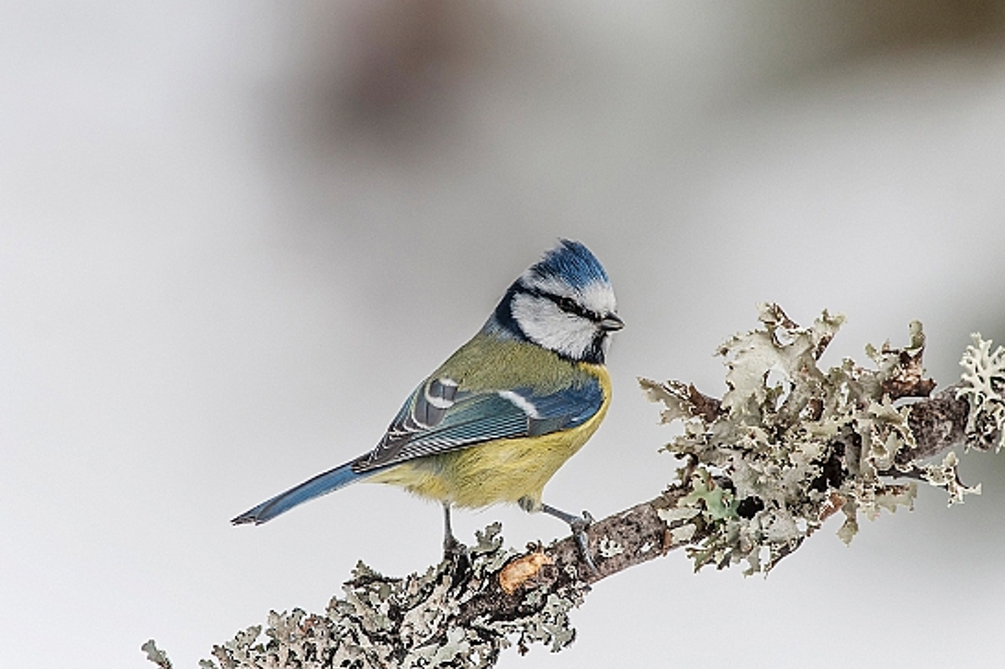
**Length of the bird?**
around 0.110 m

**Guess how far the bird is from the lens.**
Somewhere near 0.446 m.

